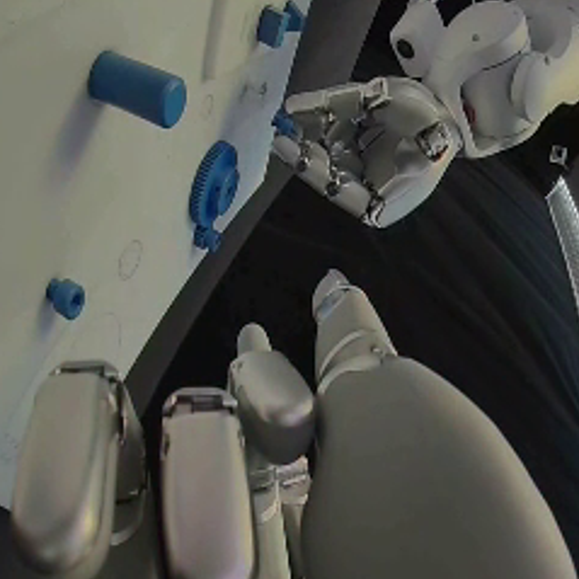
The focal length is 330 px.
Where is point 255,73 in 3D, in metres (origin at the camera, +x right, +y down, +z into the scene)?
(-0.033, -0.154, 0.278)

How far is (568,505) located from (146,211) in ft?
4.504

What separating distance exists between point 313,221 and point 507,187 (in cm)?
168.6

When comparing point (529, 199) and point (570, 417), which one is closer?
point (570, 417)

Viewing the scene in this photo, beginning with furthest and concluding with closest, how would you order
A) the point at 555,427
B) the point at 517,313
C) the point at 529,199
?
the point at 529,199 > the point at 517,313 > the point at 555,427

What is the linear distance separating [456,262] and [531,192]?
5.612ft

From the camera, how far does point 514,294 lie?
49.14 inches

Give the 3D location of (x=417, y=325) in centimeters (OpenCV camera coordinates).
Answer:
(37.0, 7.5, 89.7)

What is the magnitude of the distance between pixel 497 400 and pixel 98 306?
1079mm

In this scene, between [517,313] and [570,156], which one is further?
[570,156]

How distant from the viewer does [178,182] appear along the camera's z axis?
9.38 inches

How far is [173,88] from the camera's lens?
0.359 feet

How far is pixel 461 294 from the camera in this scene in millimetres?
1064

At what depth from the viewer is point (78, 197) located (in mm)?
143

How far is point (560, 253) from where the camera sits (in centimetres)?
186.5

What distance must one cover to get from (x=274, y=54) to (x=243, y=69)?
58 millimetres

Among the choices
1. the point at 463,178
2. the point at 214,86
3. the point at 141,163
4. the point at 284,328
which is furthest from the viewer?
the point at 463,178

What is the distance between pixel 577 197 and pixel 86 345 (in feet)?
9.774

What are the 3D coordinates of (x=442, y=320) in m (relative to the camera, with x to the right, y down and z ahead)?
(0.476, 0.065, 0.952)

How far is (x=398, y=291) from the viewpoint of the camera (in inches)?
36.80

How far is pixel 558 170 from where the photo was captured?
2151 millimetres

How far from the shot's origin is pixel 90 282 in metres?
0.175

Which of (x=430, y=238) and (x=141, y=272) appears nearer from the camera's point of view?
(x=141, y=272)
